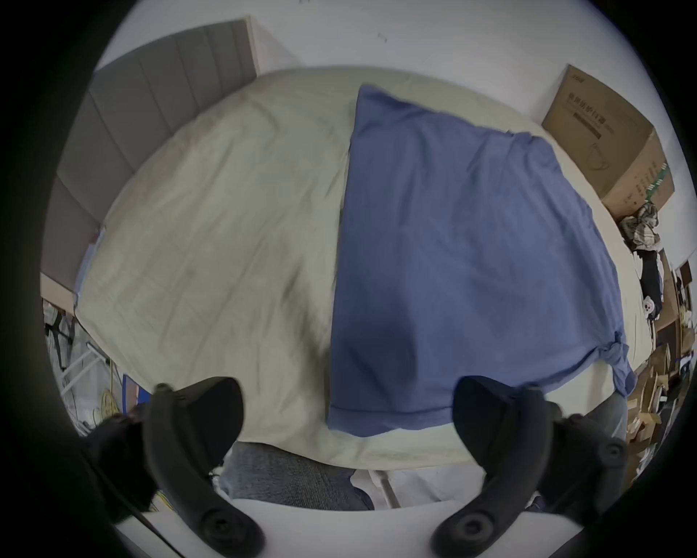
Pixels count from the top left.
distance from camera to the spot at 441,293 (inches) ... 6.6
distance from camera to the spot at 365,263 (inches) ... 7.0
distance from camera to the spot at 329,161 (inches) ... 9.3
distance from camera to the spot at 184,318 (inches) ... 6.0
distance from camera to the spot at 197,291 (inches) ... 6.4
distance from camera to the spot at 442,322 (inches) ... 6.3
